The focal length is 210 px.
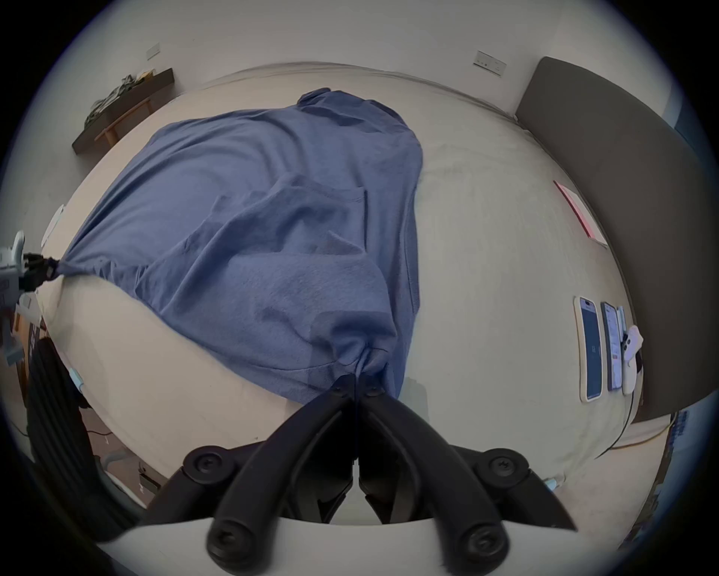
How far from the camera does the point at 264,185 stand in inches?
8.66

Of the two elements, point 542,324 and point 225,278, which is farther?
point 542,324

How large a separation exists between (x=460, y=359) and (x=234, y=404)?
7.74 inches

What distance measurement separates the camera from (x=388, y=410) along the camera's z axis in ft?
0.25

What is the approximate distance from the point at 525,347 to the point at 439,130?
449 mm

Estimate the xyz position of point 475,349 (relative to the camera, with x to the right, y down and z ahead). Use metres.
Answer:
(0.106, 0.056, 0.172)

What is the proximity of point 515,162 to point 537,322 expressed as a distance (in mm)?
429

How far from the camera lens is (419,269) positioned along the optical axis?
198 millimetres

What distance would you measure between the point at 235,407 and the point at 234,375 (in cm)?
2.8

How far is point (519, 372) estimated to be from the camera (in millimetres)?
166

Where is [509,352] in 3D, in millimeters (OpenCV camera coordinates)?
(151, 65, 173)

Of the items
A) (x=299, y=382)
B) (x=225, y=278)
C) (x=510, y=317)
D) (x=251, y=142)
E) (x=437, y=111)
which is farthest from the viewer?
(x=437, y=111)

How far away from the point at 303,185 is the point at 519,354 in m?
0.29

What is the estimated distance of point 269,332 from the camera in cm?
14.6

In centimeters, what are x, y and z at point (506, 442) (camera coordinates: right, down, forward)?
(14.2, 14.9, 13.6)

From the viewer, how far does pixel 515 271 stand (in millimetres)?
215

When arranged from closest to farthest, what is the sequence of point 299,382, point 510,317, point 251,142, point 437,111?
point 299,382 → point 510,317 → point 251,142 → point 437,111

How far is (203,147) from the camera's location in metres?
0.25

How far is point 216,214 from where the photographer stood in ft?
0.62

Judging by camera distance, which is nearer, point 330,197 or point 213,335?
point 213,335

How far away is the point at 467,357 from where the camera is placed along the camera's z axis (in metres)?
0.17

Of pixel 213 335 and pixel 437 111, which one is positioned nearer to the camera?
pixel 213 335

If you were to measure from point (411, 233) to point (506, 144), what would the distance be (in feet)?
1.84
